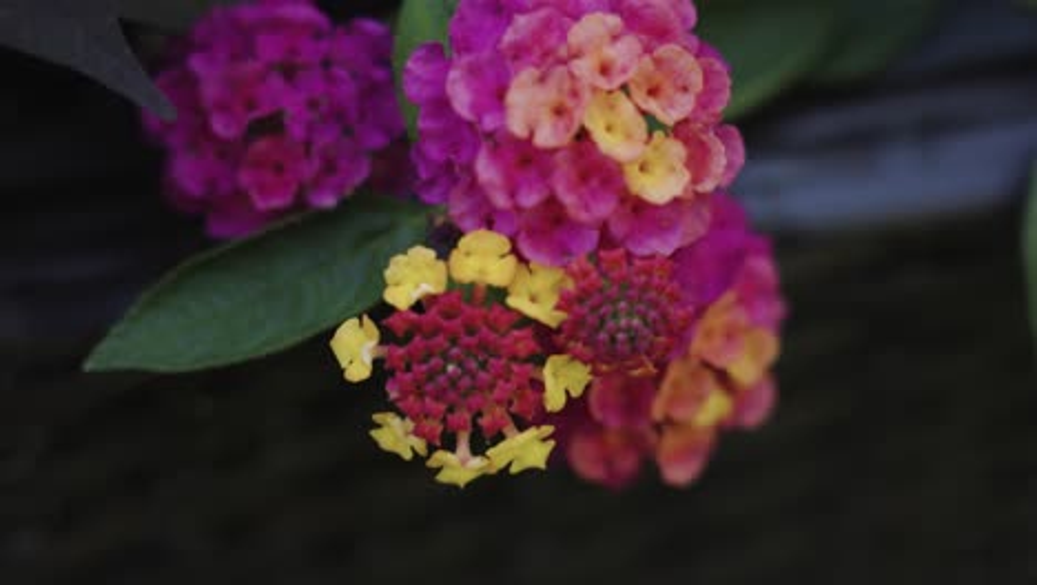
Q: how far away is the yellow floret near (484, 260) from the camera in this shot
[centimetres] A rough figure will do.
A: The yellow floret near (484, 260) lies at roughly 18 centimetres from the camera.
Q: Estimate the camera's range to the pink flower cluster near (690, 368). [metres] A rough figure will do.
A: Looking through the camera, the pink flower cluster near (690, 368) is about 0.22 metres away.
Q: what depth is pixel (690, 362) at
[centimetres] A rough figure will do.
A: Looking through the camera, pixel (690, 362) is about 22 centimetres away.
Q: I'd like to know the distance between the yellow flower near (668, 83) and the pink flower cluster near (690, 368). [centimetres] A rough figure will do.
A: Measured in 3D, the distance from the yellow flower near (668, 83) to the pink flower cluster near (690, 368) is 4 centimetres.
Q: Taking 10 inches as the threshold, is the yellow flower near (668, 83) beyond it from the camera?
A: no
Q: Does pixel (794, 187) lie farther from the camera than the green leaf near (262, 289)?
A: yes
